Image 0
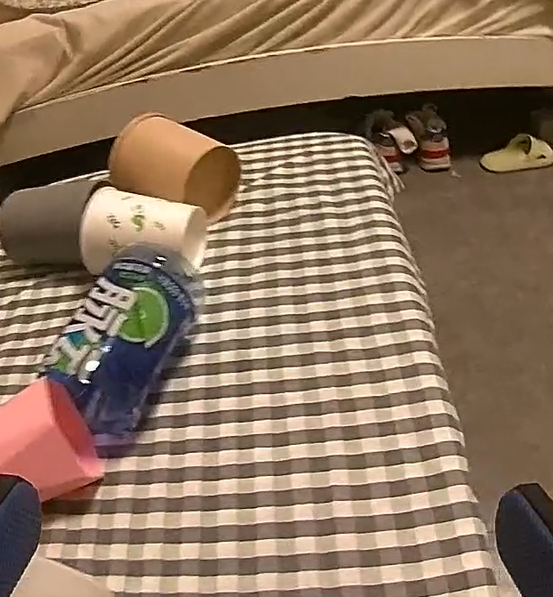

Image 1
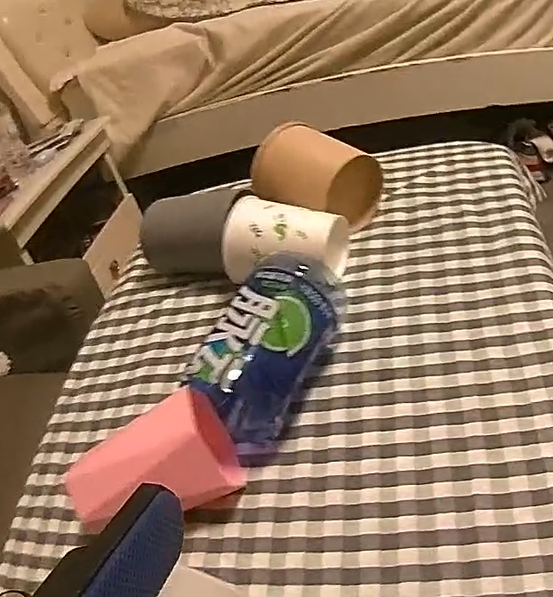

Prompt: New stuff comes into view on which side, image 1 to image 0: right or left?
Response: right

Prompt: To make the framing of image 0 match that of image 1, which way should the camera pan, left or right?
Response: left

